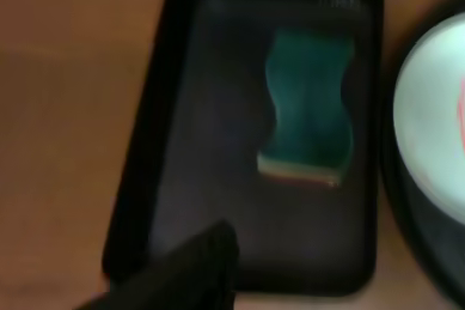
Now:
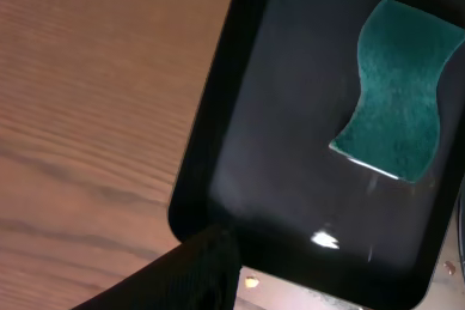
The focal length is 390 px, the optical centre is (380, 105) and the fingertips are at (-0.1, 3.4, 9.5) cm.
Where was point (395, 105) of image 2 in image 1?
[307, 113]
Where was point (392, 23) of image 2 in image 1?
[289, 50]
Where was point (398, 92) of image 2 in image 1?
[307, 102]
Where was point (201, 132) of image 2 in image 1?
[131, 188]
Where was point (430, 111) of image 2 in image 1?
[339, 110]
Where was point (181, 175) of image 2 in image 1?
[111, 231]
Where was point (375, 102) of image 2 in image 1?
[290, 115]
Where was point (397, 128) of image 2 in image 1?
[313, 132]
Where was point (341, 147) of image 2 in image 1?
[268, 159]
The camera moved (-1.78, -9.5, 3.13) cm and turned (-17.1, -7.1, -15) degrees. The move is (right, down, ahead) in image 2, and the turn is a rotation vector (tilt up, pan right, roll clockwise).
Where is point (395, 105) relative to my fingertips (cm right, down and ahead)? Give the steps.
In image 1: (307, 113)
Lens distortion: small
Without the rotation = (307, 113) rotated by (17.1, 7.1, 15) degrees = (370, -18)
Disparity in y = -18 - 105 = -123 px
Pixels from centre = -18 - 105 = -123 px
Depth = (focal length * move down - pixels from centre * move ahead) / disparity = (390 * (-9.5) - (-123) * 3.13) / (-123) = (-3705 - (-384.99)) / (-123) = -3320.01 / (-123) = 27.0 cm
Right of the camera = (x - centre x) * depth / focal length = (395 - 380) * 27.0 / 390 = 1.0 cm
Down from the camera = (y - centre y) * depth / focal length = (105 - 105) * 27.0 / 390 = 0.0 cm
Offset = (right, down, depth) - fingertips = (1.0, 0.0, 27.0) - (-0.1, 3.4, 9.5) = (1.1, -3.4, 17.5) cm
Would the fingertips close on that exact spot? no
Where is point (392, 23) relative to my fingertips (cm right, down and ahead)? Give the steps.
In image 1: (289, 50)
Lens distortion: small
Without the rotation = (289, 50) rotated by (17.1, 7.1, 15) degrees = (367, -92)
Disparity in y = -92 - 23 = -115 px
Pixels from centre = -92 - 105 = -197 px
Depth = (focal length * move down - pixels from centre * move ahead) / disparity = (390 * (-9.5) - (-197) * 3.13) / (-115) = (-3705 - (-616.61)) / (-115) = -3088.39 / (-115) = 26.9 cm
Right of the camera = (x - centre x) * depth / focal length = (392 - 380) * 26.9 / 390 = 0.8 cm
Down from the camera = (y - centre y) * depth / focal length = (23 - 105) * 26.9 / 390 = -5.7 cm
Offset = (right, down, depth) - fingertips = (0.8, -5.7, 26.9) - (-0.1, 3.4, 9.5) = (0.9, -9.1, 17.4) cm
Would the fingertips close on that exact spot? no
